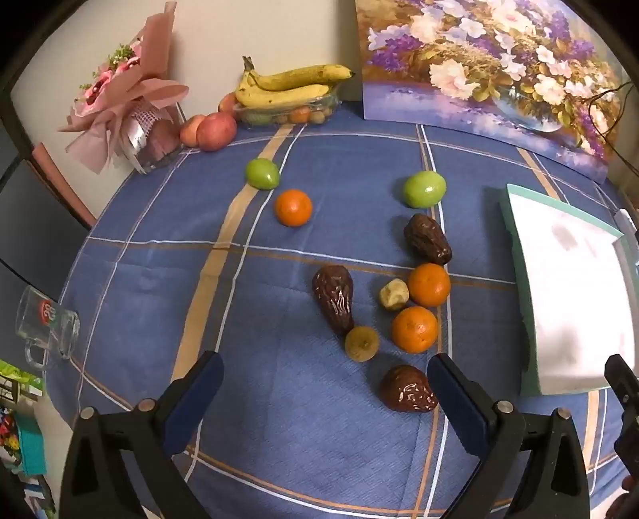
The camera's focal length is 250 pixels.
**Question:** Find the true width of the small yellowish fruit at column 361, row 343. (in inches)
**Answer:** Something like 1.0 in.

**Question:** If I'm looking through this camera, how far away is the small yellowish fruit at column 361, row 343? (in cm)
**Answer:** Approximately 17.0 cm.

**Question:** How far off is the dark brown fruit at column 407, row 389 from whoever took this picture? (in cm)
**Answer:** I'd say 14.4 cm.

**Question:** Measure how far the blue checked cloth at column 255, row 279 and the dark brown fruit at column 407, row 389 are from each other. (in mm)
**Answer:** It comes to 165 mm.

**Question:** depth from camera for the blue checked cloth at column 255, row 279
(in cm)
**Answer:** Somewhere near 22.9 cm.

